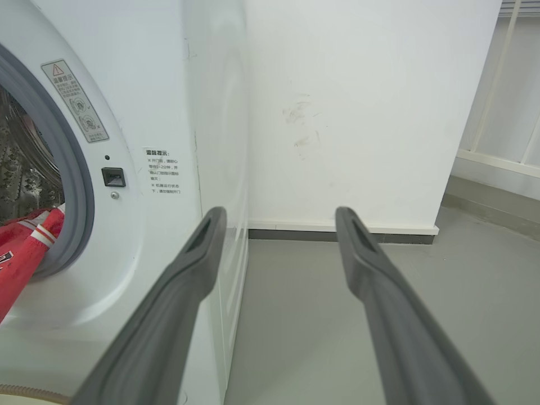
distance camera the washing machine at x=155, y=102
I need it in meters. About 0.254 m.
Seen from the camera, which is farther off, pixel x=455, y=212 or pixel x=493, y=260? Pixel x=455, y=212.
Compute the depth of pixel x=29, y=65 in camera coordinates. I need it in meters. About 0.261 m.
